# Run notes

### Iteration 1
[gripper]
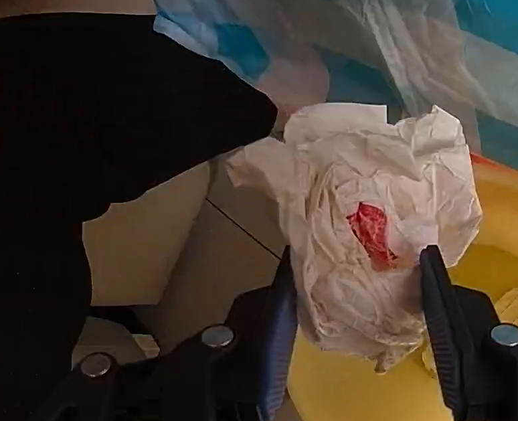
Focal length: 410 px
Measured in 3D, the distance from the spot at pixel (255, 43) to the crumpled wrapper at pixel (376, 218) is 192mm.
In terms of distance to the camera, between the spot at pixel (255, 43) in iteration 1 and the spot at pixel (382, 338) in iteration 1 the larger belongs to the spot at pixel (255, 43) in iteration 1.

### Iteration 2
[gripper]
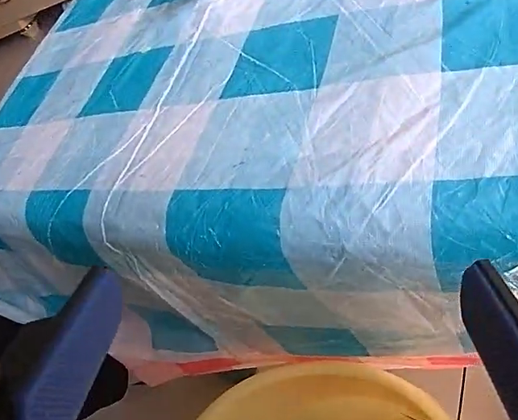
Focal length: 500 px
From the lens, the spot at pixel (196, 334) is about 332mm away.
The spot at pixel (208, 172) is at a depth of 213mm.

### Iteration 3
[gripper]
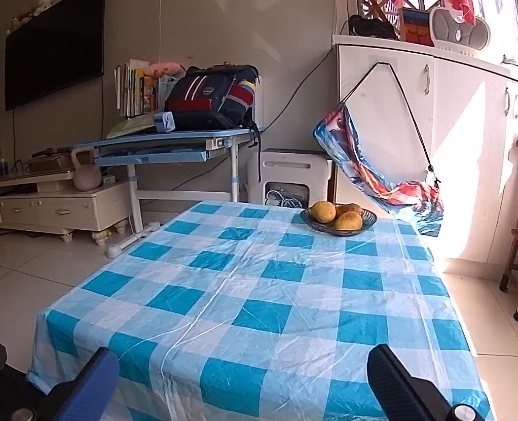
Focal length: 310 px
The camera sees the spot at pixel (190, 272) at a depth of 418mm.
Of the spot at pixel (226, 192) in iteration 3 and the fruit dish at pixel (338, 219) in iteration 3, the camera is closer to the fruit dish at pixel (338, 219) in iteration 3.
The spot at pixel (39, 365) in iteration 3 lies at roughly 310mm from the camera.
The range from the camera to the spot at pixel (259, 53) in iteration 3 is 1438mm.
